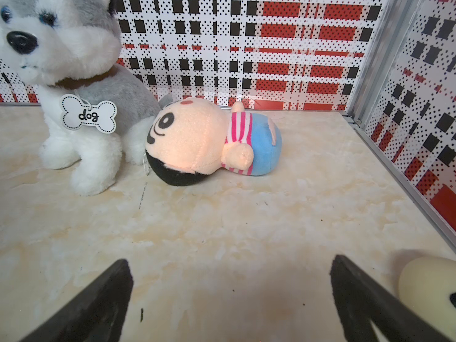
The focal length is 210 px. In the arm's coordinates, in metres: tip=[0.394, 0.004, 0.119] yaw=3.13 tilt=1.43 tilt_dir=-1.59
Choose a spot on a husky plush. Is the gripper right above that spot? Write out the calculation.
Husky plush: at (74, 69)
Going straight down, the gripper lands: below the picture
Gap right in the picture ≈ -0.159 m
Gap up in the picture ≈ 0.169 m
Picture right, in the arm's axes = (cos(yaw), sin(yaw)) = (cos(3.13), sin(3.13)) = (-1.000, 0.012)
Picture up, in the arm's axes = (-sin(yaw), cos(yaw)) = (-0.012, -1.000)
Move = gap right × picture right + gap up × picture up = -0.159 × (-1.000, 0.012) + 0.169 × (-0.012, -1.000) = (0.157, -0.171) m
New position = tip + move = (0.394, 0.004) + (0.157, -0.171) = (0.551, -0.167) m
Distance to move = √(0.157² + (-0.171)²) = 0.232 m
Lined up (within 0.02 m)? 0.232 ≥ 0.02, so no
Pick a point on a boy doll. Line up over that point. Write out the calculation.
Boy doll: at (206, 140)
Going straight down, the gripper lands: below the picture
Gap right in the picture ≈ -0.027 m
Gap up in the picture ≈ 0.156 m
Picture right, in the arm's axes = (cos(yaw), sin(yaw)) = (cos(3.13), sin(3.13)) = (-1.000, 0.012)
Picture up, in the arm's axes = (-sin(yaw), cos(yaw)) = (-0.012, -1.000)
Move = gap right × picture right + gap up × picture up = -0.027 × (-1.000, 0.012) + 0.156 × (-0.012, -1.000) = (0.025, -0.156) m
New position = tip + move = (0.394, 0.004) + (0.025, -0.156) = (0.419, -0.152) m
Distance to move = √(0.025² + (-0.156)²) = 0.158 m
Lined up to begin with (within 0.02 m)? 0.158 ≥ 0.02, so no
